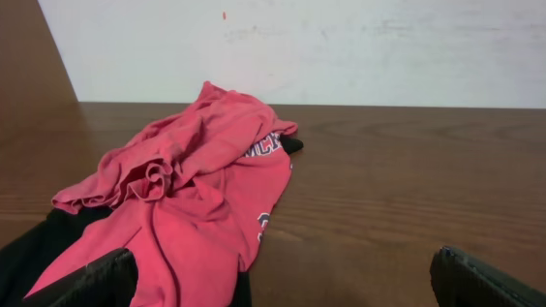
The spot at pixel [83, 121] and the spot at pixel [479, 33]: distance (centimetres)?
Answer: 72.5cm
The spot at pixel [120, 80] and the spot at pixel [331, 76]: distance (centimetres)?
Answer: 43.3cm
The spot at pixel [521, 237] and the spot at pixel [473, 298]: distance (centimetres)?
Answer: 31.4cm
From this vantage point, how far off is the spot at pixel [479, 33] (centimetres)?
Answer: 50.7cm
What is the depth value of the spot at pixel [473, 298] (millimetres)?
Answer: 74mm
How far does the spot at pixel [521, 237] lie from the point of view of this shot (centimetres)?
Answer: 30.7cm
